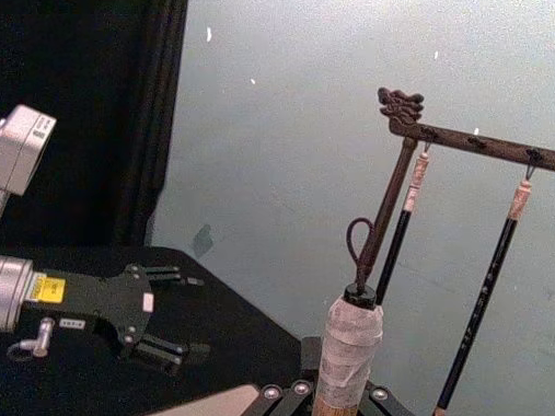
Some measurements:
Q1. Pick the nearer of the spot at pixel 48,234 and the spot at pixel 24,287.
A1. the spot at pixel 24,287

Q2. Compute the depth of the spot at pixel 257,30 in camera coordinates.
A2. 78.1 cm

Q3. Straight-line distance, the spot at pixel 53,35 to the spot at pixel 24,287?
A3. 67.5 cm

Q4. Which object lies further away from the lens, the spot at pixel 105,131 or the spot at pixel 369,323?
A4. the spot at pixel 105,131

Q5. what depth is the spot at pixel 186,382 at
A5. 50.7 cm

